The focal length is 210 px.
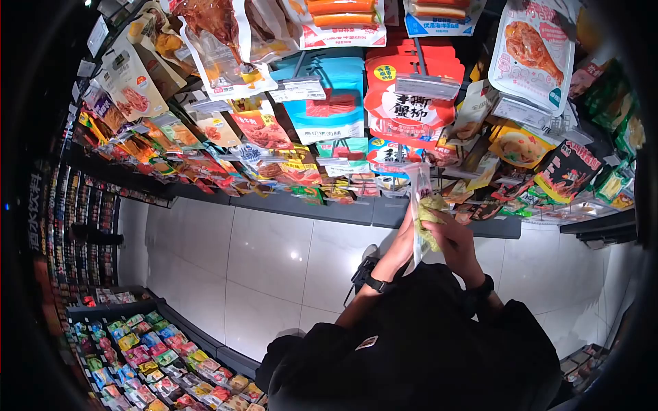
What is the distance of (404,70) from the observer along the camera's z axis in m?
0.303

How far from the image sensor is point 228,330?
1598 mm

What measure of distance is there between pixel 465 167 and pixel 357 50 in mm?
613

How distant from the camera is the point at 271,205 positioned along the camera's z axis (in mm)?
1560

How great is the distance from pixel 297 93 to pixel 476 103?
12.53 inches

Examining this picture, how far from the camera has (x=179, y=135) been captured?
0.565m

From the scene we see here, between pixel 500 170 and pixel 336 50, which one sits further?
pixel 500 170

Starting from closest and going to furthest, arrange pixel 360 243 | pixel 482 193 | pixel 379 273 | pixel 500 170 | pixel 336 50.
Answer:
pixel 336 50, pixel 379 273, pixel 500 170, pixel 482 193, pixel 360 243

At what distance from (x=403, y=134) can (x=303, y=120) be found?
23.7 centimetres

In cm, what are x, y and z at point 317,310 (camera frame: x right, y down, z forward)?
(-13.5, 90.9, 151.3)

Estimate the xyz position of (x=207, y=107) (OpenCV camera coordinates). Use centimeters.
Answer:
(-24.2, -17.2, 32.4)

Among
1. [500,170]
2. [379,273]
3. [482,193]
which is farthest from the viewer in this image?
[482,193]

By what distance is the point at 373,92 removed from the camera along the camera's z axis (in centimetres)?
37.3

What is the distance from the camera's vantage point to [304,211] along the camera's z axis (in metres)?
1.495

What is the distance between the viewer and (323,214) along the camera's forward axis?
148.2 centimetres

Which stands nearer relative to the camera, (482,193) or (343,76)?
(343,76)

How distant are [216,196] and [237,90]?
69.68 inches

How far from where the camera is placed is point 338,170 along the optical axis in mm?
804

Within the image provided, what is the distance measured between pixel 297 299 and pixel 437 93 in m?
1.708

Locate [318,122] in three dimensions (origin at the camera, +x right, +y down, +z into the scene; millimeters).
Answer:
(-34, -168, 456)

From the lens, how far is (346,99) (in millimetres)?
397

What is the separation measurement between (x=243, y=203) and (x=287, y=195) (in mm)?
461
